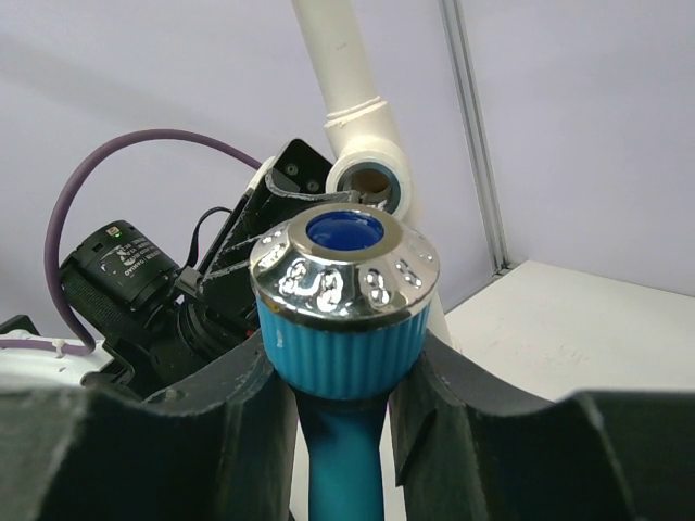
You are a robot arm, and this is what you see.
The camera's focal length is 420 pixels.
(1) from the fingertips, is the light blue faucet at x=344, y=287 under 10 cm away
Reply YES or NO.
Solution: YES.
